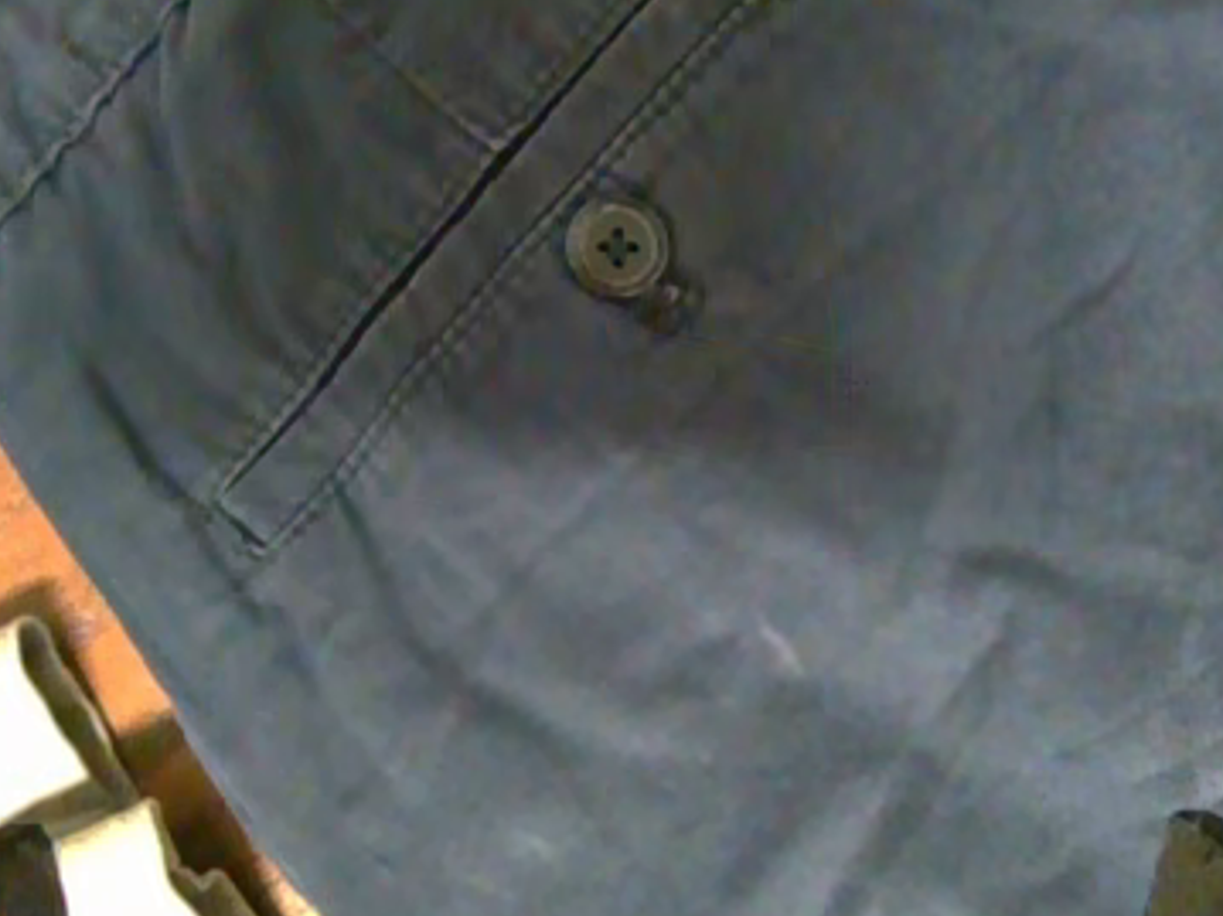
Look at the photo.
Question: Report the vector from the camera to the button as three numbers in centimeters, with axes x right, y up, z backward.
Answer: (0.3, 4.1, -16.5)

